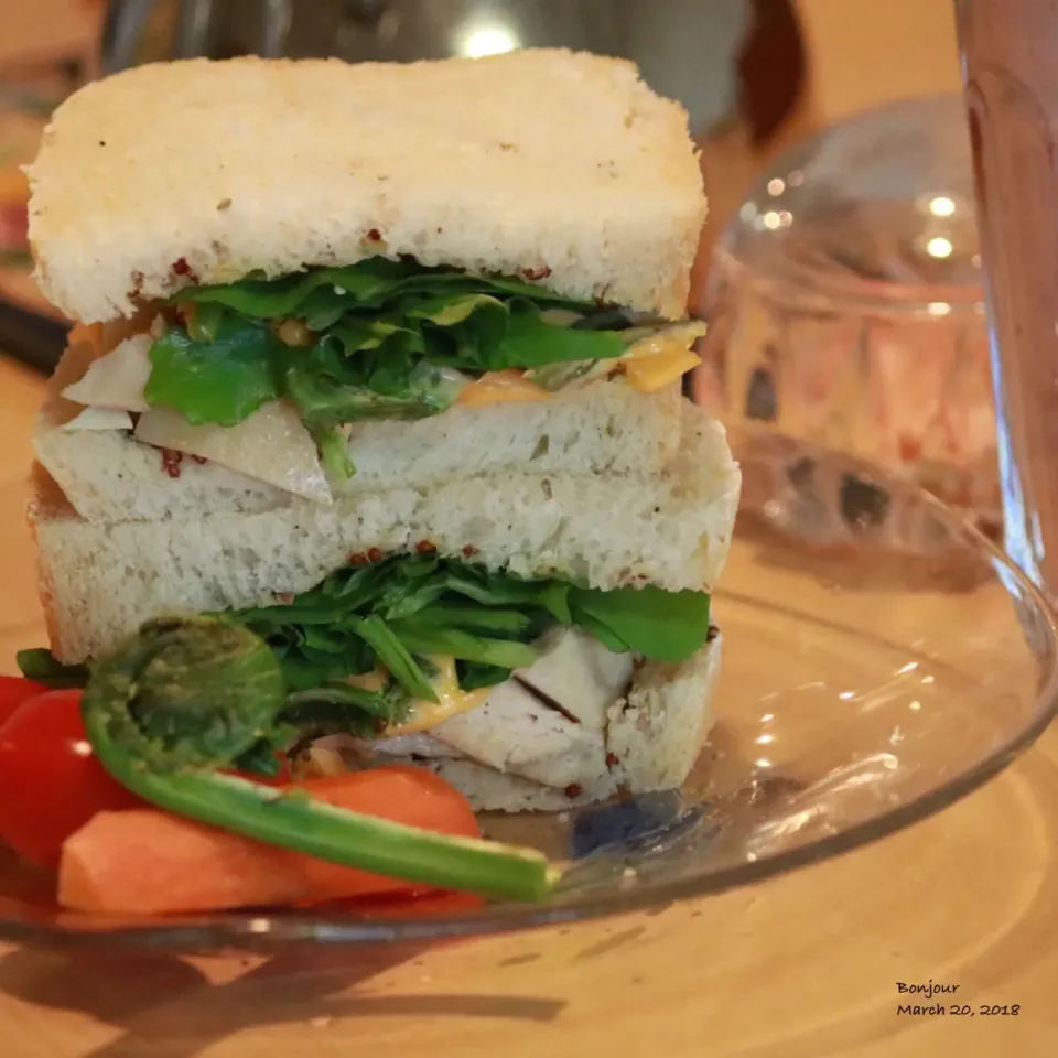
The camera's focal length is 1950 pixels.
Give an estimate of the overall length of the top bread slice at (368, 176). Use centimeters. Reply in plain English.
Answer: My estimate is 10 cm.
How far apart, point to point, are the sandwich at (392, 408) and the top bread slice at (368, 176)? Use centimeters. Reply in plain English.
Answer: About 3 cm, straight-line.
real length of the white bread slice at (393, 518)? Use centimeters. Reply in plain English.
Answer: 10 cm.
